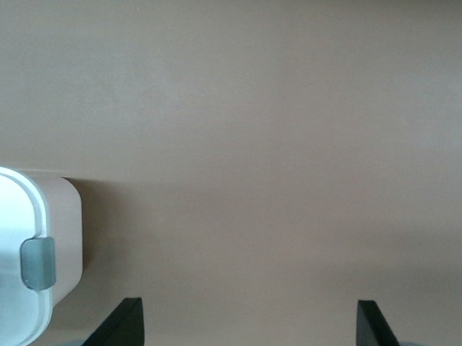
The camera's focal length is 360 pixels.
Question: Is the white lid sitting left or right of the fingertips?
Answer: left

